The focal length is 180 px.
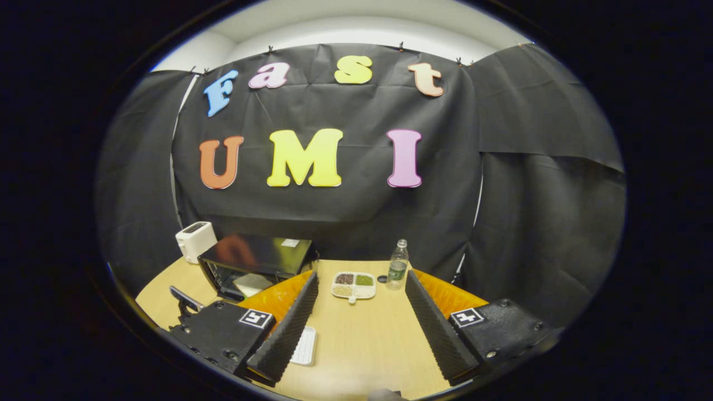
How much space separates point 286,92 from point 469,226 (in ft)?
4.047

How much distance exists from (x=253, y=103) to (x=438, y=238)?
124.4cm

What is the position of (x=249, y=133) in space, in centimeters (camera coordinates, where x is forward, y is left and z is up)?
(68.9, 52.5, 38.6)

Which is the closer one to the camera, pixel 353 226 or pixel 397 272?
pixel 397 272

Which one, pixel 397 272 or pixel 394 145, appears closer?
pixel 397 272

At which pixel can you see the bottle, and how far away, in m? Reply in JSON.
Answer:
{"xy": [397, 272], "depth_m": 0.555}

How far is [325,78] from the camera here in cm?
66.1

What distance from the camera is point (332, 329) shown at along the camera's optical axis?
1.250 ft

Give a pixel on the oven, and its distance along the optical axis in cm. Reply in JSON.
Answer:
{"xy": [256, 257], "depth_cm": 43.8}

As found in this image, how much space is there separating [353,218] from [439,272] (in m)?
0.611

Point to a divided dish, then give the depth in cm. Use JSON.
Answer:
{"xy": [353, 285], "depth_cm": 58.2}

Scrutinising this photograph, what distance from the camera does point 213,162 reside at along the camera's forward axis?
669mm

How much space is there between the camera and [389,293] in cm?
54.8

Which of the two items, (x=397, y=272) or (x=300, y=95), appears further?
(x=300, y=95)

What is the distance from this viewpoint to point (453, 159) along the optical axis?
75.7 centimetres

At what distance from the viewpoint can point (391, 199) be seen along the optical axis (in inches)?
30.99

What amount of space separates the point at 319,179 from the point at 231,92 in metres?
0.802

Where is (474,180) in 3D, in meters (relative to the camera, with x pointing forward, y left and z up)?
(0.767, -0.599, 0.139)

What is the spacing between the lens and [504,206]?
1.987 feet

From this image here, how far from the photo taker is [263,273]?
372 mm
